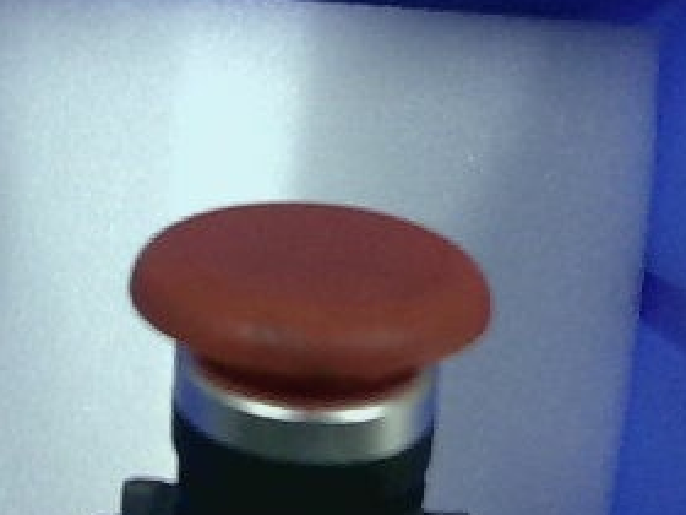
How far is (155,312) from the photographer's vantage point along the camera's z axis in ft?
0.42

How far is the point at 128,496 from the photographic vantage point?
0.473 ft

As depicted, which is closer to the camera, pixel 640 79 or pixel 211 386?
pixel 211 386

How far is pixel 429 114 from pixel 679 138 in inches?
1.98

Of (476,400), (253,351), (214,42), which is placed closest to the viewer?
(253,351)

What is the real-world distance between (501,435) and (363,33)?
0.09 m

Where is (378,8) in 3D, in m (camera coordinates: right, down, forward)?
(0.007, -0.051, 0.234)

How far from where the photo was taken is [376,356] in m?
0.12

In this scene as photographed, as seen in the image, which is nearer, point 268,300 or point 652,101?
point 268,300

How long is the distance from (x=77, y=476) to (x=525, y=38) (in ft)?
0.44

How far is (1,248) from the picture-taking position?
23.2 cm

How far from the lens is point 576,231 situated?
0.25 metres

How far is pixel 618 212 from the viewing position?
0.25 metres

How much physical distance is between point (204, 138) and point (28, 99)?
0.04 m

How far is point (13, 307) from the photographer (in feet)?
0.77

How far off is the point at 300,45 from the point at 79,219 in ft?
0.19

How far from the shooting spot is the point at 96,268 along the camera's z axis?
9.30 inches

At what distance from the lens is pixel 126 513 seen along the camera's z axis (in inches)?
5.56

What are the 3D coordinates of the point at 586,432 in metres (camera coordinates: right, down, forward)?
(0.053, 0.038, 0.261)

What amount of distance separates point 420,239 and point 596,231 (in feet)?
0.39

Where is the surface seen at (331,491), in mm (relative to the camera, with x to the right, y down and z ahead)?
(-1, 25, 124)

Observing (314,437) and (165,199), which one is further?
(165,199)

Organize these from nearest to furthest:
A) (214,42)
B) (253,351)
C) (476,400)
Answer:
(253,351) < (214,42) < (476,400)
